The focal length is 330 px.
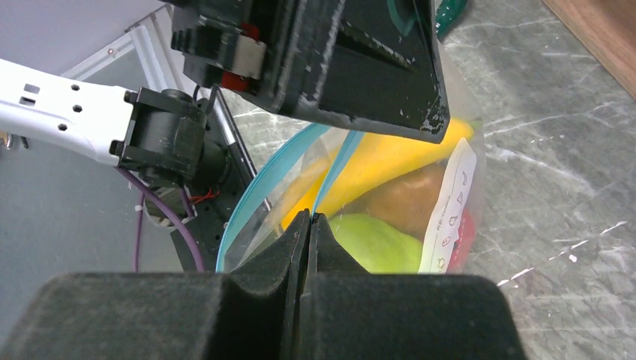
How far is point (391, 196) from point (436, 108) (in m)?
0.083

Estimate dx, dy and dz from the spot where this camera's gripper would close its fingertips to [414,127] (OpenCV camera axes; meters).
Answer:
(0.041, -0.038, -0.024)

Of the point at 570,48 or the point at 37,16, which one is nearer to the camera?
the point at 570,48

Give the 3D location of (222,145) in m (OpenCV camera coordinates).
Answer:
(-0.131, -0.043, 0.420)

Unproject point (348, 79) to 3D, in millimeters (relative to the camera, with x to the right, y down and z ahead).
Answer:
(7, -30, 99)

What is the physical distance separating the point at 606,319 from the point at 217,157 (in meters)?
0.431

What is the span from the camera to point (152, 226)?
1.387 ft

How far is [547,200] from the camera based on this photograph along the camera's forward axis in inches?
13.17

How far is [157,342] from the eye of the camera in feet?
0.096

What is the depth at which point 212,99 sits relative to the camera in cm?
44.3

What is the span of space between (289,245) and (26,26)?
59.7 centimetres

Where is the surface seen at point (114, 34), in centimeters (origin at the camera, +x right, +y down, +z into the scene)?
(-33.9, -23.3, 52.1)

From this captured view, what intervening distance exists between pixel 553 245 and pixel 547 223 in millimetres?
22

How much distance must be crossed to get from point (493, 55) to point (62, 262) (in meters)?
0.623

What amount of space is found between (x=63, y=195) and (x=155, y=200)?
241 millimetres

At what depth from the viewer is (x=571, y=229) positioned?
0.324 m

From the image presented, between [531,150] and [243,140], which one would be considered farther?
[243,140]

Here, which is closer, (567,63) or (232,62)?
(232,62)

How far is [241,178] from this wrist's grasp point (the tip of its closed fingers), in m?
0.276

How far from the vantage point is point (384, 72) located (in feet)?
0.351

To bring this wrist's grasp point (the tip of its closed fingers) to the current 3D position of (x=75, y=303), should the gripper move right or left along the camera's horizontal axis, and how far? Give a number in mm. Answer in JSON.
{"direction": "left", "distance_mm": 19}

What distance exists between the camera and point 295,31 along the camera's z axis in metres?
0.081

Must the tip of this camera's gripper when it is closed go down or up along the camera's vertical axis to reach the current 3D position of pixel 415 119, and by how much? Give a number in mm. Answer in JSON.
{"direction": "up", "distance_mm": 41}

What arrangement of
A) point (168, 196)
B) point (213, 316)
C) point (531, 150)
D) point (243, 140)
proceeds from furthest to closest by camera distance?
1. point (243, 140)
2. point (168, 196)
3. point (531, 150)
4. point (213, 316)

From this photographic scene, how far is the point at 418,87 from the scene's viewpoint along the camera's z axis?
119mm

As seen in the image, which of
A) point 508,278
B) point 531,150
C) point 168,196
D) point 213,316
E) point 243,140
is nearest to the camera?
point 213,316

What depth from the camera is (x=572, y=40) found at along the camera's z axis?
14.51 inches
